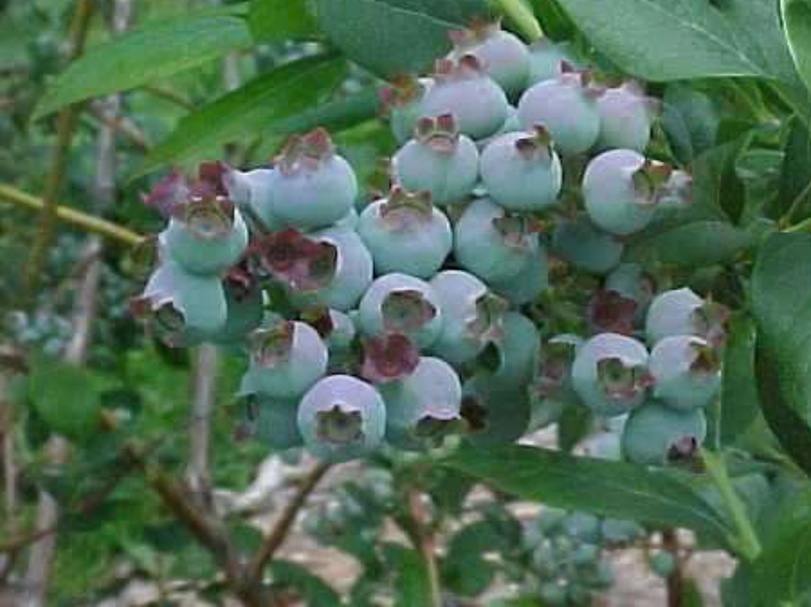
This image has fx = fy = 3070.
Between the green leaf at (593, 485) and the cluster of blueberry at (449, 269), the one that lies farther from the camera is the green leaf.
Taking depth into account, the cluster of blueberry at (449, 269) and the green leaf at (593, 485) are 10.5 centimetres apart.
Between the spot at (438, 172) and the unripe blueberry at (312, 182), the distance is 1.6 centimetres.
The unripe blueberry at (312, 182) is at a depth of 38.4 centimetres.
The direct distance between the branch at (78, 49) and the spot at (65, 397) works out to 13.6 centimetres.
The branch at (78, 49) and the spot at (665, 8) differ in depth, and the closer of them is the spot at (665, 8).
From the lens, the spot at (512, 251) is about 38.8 centimetres away.
